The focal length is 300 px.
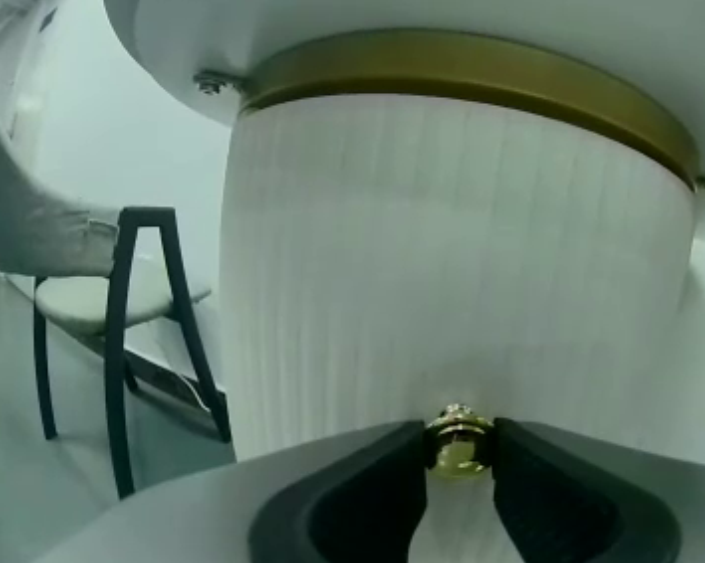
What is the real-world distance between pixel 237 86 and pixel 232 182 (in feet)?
0.228

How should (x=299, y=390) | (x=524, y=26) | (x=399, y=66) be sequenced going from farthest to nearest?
(x=299, y=390)
(x=399, y=66)
(x=524, y=26)

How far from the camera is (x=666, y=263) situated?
90 mm

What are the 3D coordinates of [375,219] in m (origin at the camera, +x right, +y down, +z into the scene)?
(0.008, -0.022, 0.108)

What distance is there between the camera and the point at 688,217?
0.284 ft

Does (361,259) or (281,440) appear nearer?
(361,259)

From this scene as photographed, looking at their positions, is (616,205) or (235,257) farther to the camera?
(235,257)

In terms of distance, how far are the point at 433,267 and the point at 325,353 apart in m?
0.057

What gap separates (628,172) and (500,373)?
95 millimetres

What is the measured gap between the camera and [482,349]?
100 millimetres

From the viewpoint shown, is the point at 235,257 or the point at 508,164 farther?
the point at 235,257

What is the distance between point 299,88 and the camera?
12.3cm

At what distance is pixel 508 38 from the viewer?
80 millimetres

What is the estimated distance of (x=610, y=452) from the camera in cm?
5.0

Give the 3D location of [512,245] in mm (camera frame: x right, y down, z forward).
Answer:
(53, -12, 91)

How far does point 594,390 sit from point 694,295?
73.5 cm

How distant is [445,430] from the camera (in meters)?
0.096

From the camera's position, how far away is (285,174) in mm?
127

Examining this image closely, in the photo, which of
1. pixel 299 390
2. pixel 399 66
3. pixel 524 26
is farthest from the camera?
pixel 299 390

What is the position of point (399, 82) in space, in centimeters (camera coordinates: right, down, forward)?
(1.3, -7.1, 9.7)

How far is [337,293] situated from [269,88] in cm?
10.8

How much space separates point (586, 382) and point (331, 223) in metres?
0.130

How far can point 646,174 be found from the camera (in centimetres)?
7.8
